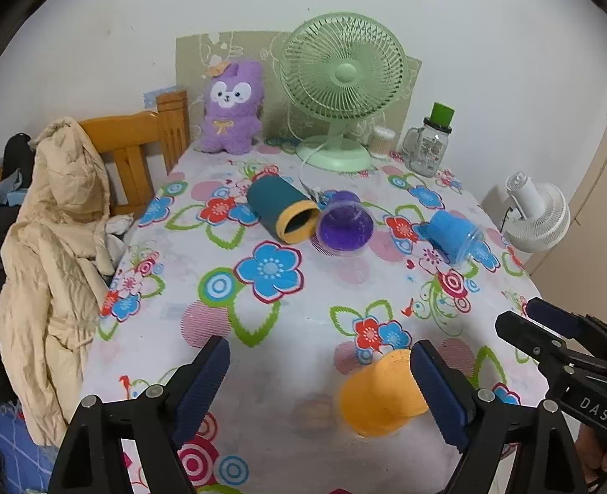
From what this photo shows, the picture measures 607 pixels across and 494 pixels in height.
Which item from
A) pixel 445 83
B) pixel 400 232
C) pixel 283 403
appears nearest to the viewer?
pixel 283 403

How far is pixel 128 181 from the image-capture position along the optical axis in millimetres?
610

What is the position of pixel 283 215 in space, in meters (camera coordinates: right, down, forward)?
(-0.025, -0.039, 0.318)

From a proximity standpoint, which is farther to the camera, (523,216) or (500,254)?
(523,216)

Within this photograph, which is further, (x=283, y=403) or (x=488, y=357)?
(x=488, y=357)

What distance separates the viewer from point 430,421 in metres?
0.191

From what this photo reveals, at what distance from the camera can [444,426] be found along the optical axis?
0.064 meters

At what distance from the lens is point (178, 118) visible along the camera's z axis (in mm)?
508

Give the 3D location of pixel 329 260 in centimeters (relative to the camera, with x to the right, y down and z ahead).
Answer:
(3.5, 1.8, 33.7)

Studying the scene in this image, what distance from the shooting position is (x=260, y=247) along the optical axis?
34.2 centimetres

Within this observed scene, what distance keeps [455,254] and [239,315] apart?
0.308 meters

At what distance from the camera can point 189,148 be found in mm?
560

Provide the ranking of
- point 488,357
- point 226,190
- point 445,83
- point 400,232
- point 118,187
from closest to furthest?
point 488,357, point 400,232, point 226,190, point 445,83, point 118,187

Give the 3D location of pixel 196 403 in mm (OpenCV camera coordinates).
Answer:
(-39, 54, 73)

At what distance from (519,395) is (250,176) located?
22.45 inches

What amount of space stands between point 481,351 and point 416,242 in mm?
200

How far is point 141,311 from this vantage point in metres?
0.252

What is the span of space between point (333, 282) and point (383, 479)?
0.757 ft

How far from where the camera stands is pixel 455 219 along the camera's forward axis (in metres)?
0.346

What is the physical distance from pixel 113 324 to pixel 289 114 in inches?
23.04

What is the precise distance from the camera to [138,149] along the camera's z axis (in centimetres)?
55.0

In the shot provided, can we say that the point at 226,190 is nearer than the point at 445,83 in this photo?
Yes
